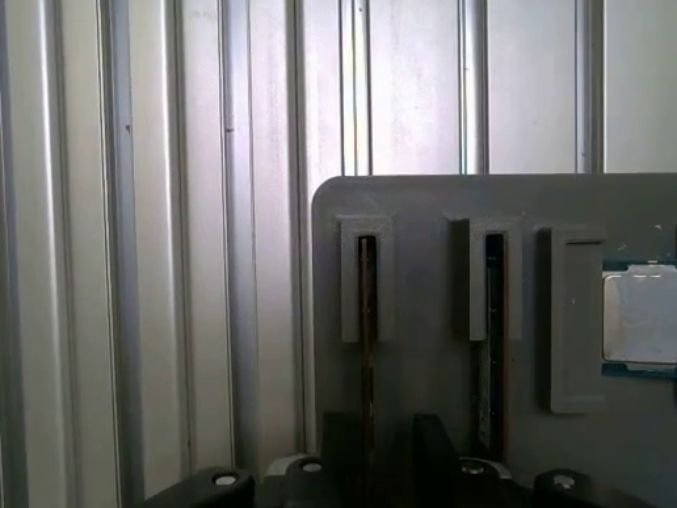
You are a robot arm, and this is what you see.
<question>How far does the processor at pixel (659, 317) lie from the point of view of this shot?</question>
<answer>15.8 centimeters</answer>
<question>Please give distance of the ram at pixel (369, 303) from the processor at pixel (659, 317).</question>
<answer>9.1 centimeters</answer>
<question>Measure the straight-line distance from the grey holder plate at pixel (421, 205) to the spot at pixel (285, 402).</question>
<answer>8.0 centimeters</answer>
